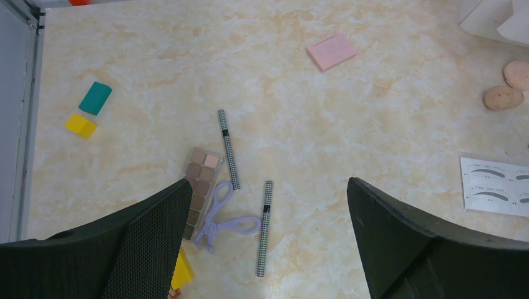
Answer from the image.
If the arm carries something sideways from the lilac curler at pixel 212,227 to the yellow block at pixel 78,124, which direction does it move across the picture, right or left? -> Left.
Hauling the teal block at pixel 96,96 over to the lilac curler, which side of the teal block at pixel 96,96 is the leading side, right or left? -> Right.
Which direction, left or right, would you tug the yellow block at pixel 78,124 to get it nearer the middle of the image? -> Right.
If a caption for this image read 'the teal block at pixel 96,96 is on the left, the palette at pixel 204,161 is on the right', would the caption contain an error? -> No.
